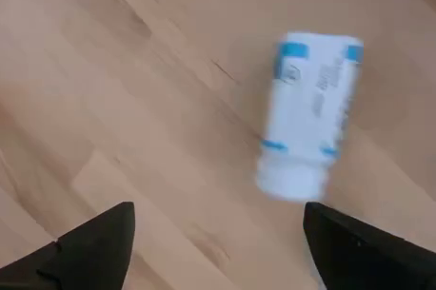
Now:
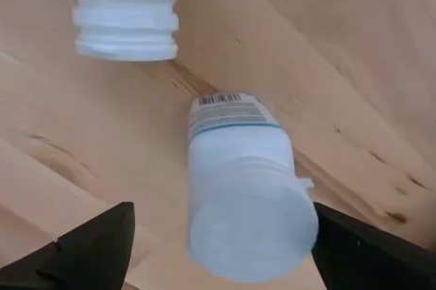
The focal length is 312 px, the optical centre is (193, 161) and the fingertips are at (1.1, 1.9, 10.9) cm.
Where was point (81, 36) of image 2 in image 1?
[259, 176]
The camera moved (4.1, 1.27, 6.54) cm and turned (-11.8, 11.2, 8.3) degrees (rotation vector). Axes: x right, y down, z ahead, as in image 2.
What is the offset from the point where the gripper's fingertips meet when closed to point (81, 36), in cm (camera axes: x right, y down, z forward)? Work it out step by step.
Same point in image 1: (259, 176)
Lens distortion: small
With the camera's turn undone = (259, 176) rotated by (11.8, -11.2, -8.3) degrees = (194, 106)
Parallax in x = 194 - 81 = 113 px
Pixels from centre = 194 - 193 = 1 px
Depth = (focal length · move right - pixels from centre · move ahead) / parallax = (312 · 4.1 - 1 · 6.54) / 113 = (1279.2 - 6.54) / 113 = 1272.66 / 113 = 11.3 cm
Right of the camera = (x - centre x) · depth / focal length = (81 - 193) · 11.3 / 312 = -4.1 cm
Down from the camera = (y - centre y) · depth / focal length = (36 - 161) · 11.3 / 312 = -4.5 cm
Offset = (right, down, depth) - fingertips = (-4.1, -4.5, 11.3) - (1.1, 1.9, 10.9) = (-5.2, -6.4, 0.4) cm
Would the fingertips close on that exact spot? no
